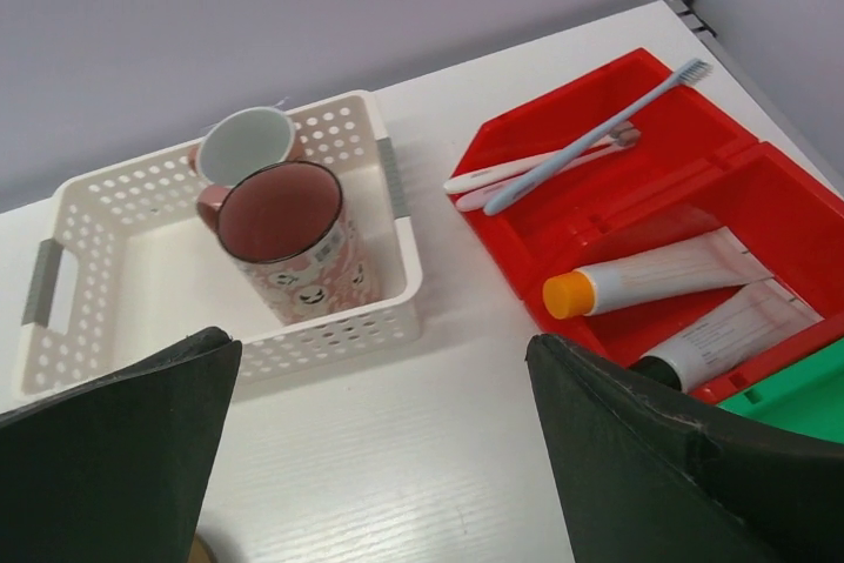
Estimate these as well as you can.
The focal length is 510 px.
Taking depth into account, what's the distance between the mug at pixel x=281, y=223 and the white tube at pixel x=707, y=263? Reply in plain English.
The 3D distance between the mug at pixel x=281, y=223 and the white tube at pixel x=707, y=263 comes to 0.285 m.
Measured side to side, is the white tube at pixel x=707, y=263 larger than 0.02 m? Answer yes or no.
Yes
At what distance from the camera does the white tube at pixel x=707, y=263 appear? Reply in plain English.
The white tube at pixel x=707, y=263 is at a depth of 0.341 m.
